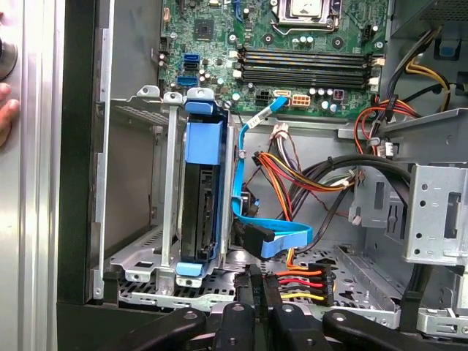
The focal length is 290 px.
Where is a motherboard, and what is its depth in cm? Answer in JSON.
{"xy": [309, 51], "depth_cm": 31.5}
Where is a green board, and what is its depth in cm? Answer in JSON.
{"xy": [360, 14], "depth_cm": 31.4}
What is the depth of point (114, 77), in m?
0.24
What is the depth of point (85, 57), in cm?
17.5
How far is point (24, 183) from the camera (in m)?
0.37
